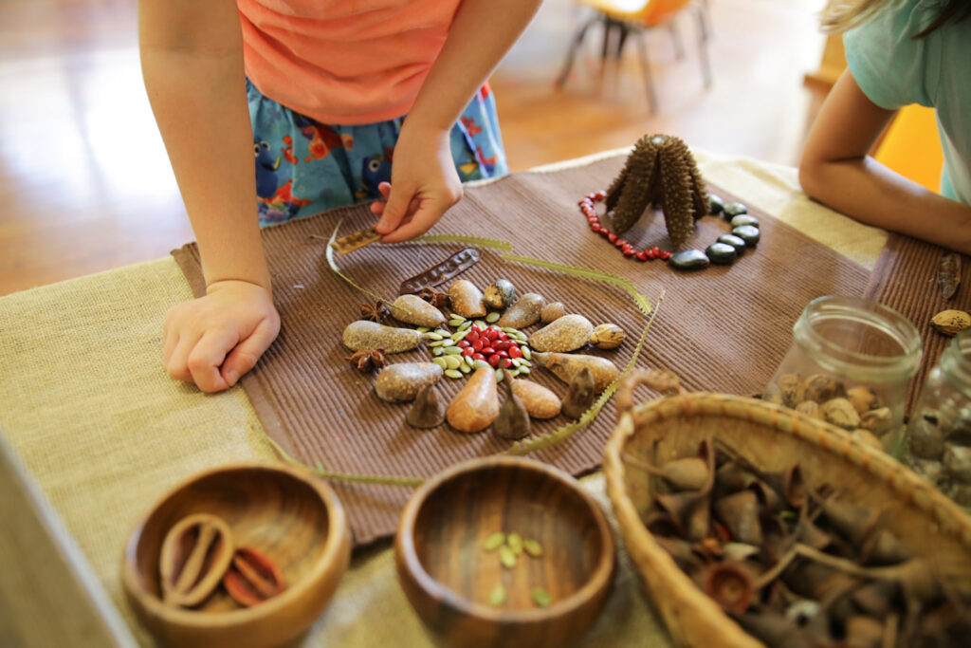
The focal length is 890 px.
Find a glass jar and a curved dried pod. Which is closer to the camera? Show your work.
Glass jar: at (850, 368), depth: about 47.5 cm
Curved dried pod: at (194, 559), depth: about 40.7 cm
Depths: 40.7 < 47.5
Closer: curved dried pod
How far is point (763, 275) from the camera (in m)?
0.69
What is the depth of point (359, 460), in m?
0.50
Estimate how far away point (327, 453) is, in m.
0.51
